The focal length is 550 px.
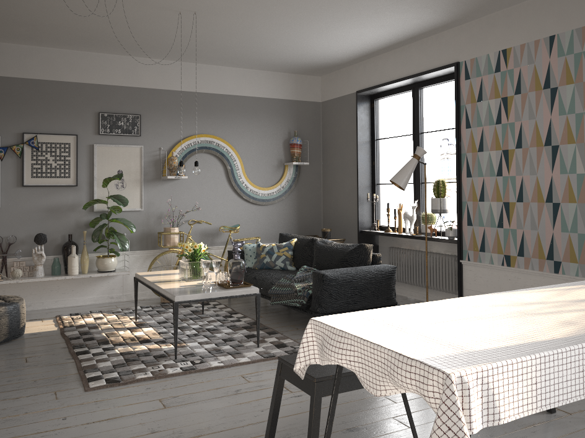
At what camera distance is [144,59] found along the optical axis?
22.1 feet

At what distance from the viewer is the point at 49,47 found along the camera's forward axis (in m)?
6.21

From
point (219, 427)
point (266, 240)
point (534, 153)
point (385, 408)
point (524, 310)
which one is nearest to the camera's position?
point (524, 310)

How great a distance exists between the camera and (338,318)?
2284mm

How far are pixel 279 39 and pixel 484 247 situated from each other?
3.09m

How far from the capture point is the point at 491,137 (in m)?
5.20

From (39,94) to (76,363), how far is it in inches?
134

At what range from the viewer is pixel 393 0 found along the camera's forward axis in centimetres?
473

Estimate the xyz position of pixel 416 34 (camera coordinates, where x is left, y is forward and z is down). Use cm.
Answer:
(-134, 578, -200)

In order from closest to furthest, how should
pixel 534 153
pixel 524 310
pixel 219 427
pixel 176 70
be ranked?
1. pixel 524 310
2. pixel 219 427
3. pixel 534 153
4. pixel 176 70

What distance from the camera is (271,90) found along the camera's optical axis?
7.57 metres

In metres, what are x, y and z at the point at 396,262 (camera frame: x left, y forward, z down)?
(-1.29, 6.84, 0.54)

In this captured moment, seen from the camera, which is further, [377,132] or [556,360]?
[377,132]

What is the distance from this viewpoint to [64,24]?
5.36 meters

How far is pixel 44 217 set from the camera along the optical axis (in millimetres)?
6312

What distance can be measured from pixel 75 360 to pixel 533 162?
4.16 meters

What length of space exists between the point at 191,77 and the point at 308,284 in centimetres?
341

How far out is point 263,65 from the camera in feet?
23.7

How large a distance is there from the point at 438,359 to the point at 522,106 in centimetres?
381

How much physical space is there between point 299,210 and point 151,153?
7.35ft

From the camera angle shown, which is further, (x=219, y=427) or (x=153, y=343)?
(x=153, y=343)

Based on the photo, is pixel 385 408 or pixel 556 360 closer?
pixel 556 360

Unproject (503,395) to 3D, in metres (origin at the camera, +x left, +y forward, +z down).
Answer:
(-0.64, 1.69, 0.53)
